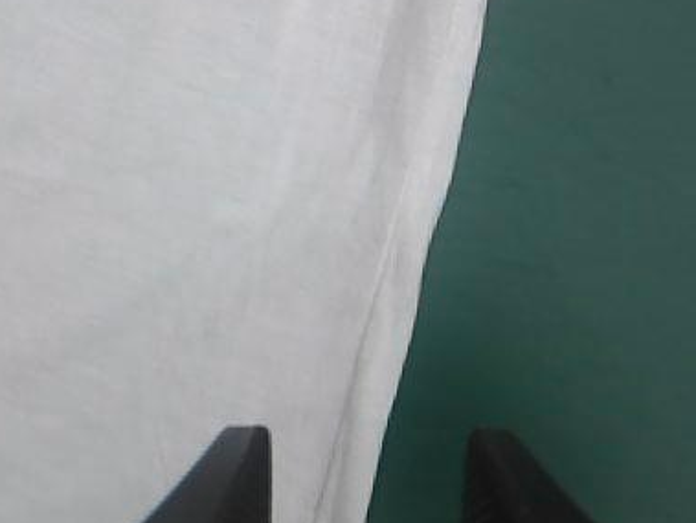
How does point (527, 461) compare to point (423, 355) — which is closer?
point (527, 461)

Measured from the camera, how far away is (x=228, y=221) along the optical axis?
0.804ft

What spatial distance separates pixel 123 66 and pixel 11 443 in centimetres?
10.7

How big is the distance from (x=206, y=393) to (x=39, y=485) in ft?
0.168

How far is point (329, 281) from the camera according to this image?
9.50 inches

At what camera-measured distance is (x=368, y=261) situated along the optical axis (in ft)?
0.793

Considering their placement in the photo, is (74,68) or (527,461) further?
(74,68)

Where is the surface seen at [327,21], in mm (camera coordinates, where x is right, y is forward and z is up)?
(-6, 248, 66)

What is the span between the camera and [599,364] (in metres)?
0.236

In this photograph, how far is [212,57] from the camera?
0.815ft

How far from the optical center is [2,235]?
0.830 ft

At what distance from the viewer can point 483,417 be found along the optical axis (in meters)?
0.238

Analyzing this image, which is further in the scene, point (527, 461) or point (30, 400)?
point (30, 400)

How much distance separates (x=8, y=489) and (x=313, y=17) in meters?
0.151

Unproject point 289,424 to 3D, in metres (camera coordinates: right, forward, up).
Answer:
(-0.016, 0.240, -0.043)

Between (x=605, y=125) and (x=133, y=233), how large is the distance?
130 millimetres

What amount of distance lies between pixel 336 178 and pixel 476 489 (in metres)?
0.145

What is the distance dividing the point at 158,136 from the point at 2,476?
0.100m

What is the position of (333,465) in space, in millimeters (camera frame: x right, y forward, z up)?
(-4, 240, -54)

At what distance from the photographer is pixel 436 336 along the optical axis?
241 millimetres

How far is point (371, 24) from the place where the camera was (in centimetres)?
24.7
